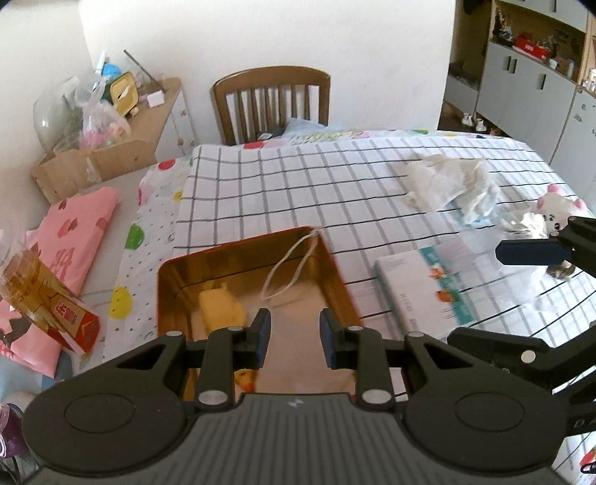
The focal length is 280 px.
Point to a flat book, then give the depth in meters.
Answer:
[425, 295], 0.282 meters

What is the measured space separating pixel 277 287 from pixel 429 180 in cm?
28.9

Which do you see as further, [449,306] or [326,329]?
[449,306]

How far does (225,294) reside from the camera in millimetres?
277

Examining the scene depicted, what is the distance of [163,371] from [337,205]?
37.5 cm

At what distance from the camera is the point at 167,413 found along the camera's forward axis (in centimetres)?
4.9

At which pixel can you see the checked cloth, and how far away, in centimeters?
(298, 179), 45.7 centimeters

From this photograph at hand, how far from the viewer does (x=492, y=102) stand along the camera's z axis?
185.1 centimetres

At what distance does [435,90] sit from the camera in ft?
3.781

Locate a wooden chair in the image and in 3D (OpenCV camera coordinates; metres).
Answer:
[272,101], at (-0.093, -0.606, 1.034)

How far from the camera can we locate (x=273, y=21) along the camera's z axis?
2.665 feet

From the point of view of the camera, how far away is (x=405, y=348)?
9.0cm

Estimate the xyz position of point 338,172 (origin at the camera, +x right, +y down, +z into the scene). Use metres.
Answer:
(0.075, -0.131, 0.465)

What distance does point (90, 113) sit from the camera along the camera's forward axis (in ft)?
1.497

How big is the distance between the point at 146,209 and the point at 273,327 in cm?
31.4

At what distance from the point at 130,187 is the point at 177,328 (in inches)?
14.06

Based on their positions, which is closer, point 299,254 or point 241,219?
point 299,254

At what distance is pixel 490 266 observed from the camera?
0.325 m

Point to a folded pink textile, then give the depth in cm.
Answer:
[80,228], 39.0 cm

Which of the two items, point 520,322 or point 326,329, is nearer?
point 326,329

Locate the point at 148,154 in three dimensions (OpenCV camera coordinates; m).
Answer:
(-0.321, -0.207, 0.527)
